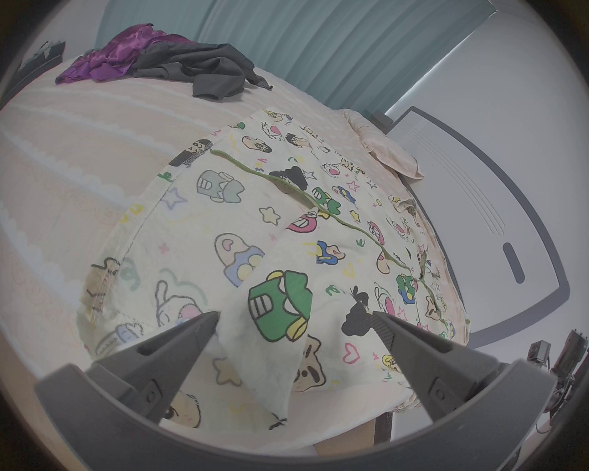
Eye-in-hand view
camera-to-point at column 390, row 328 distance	7 centimetres
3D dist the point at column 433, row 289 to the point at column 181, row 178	48 centimetres
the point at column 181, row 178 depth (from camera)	12 centimetres
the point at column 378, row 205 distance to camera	34 centimetres
